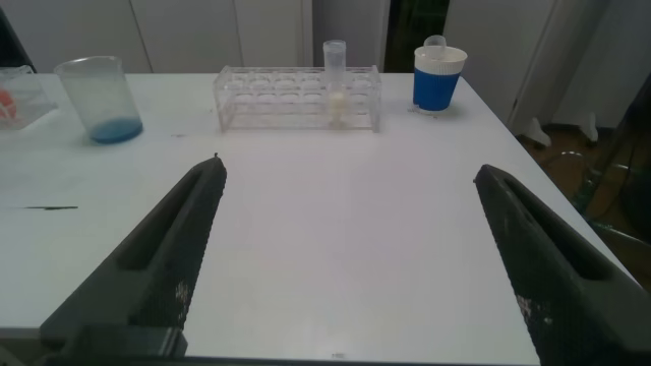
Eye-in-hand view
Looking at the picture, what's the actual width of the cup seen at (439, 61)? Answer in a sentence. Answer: I'd say 6.5 centimeters.
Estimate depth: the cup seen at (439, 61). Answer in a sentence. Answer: The camera is 47.8 centimeters from the cup seen at (439, 61).
